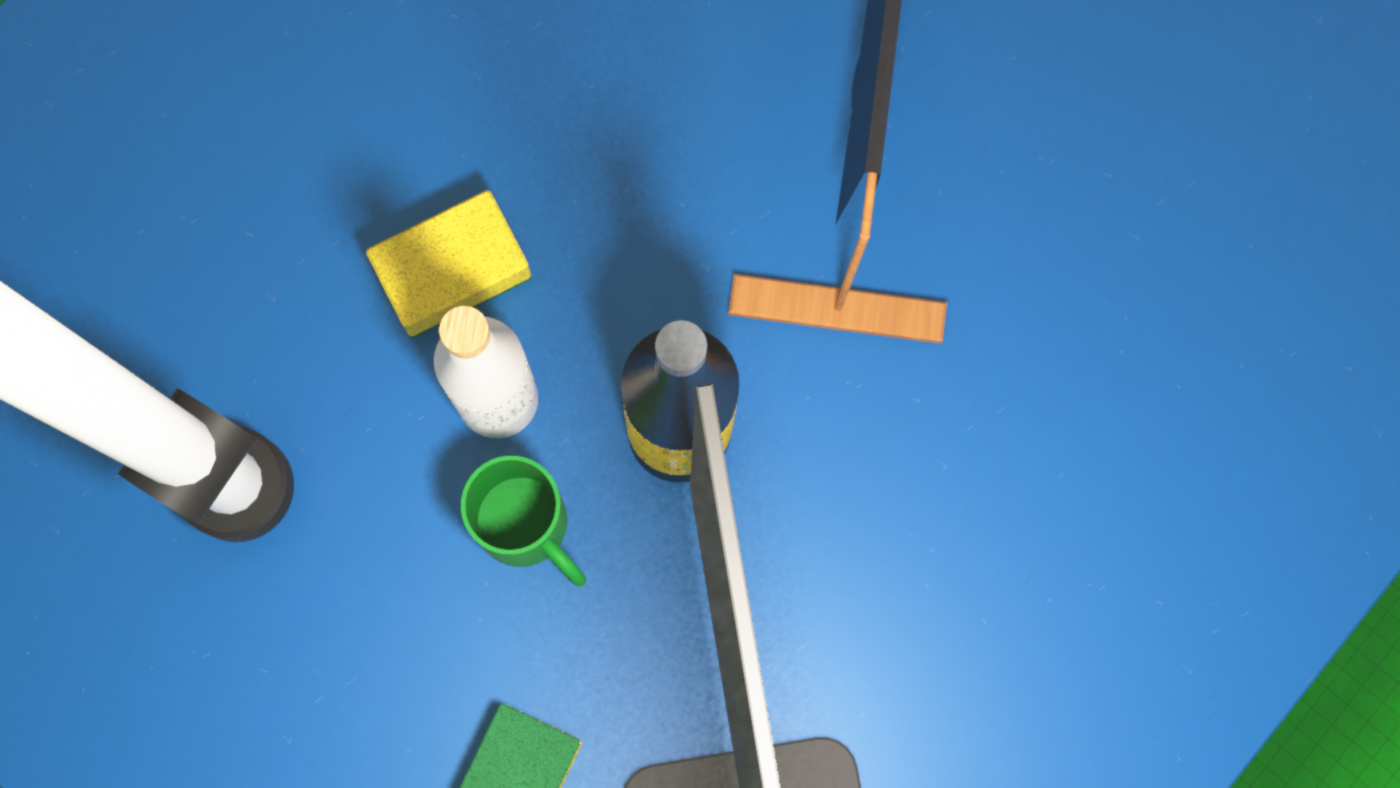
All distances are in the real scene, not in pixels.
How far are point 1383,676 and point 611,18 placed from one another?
1276mm

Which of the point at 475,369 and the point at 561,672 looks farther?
the point at 561,672

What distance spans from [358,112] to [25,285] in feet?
0.915

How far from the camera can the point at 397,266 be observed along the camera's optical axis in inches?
53.99

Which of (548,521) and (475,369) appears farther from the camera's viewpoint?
(548,521)

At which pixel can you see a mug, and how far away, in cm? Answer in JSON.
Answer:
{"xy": [518, 515], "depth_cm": 137.6}

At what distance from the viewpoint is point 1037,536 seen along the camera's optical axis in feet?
4.535

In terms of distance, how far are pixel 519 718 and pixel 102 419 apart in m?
0.425

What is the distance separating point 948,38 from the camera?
1.453 metres

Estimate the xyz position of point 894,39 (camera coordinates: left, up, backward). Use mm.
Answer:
(-126, 230, -1226)

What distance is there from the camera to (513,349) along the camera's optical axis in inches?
49.08

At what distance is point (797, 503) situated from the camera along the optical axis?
4.541ft

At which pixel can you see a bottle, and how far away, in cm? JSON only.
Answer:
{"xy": [673, 394], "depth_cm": 115.9}

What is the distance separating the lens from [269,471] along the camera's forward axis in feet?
4.422

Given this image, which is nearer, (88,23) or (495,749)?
(495,749)

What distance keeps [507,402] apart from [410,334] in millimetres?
147

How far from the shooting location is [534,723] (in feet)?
4.321

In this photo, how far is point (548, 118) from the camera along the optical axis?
4.713ft

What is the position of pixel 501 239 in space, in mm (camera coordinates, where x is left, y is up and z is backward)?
(145, 113, -1376)
